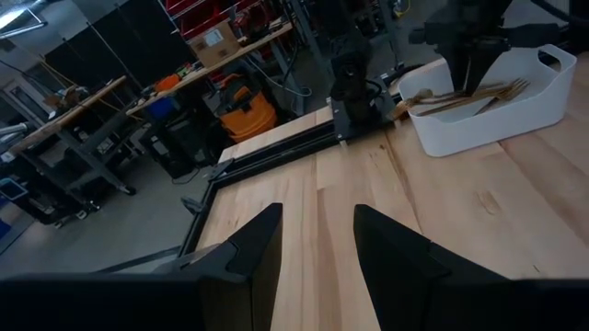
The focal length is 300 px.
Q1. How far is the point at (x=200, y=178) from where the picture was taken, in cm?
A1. About 284.6 centimetres.

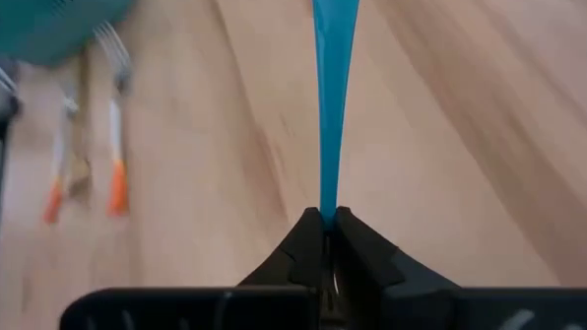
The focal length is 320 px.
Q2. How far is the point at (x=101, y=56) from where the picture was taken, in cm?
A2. About 37.4 centimetres.

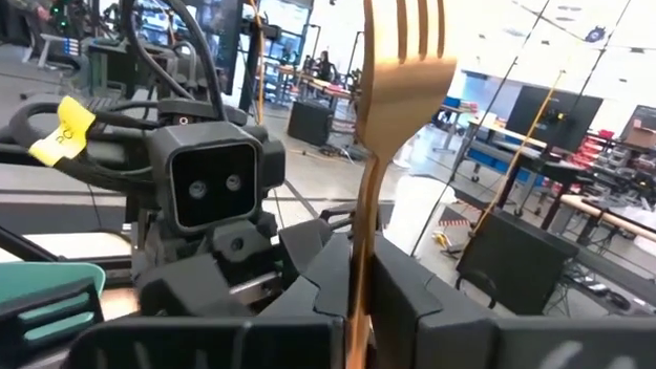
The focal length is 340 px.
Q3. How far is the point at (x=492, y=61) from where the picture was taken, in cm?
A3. About 487.2 centimetres.

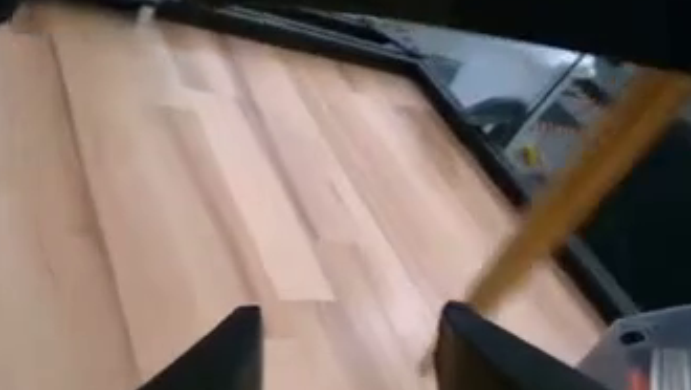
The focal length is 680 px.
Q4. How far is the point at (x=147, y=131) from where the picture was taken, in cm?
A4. About 44.2 centimetres.

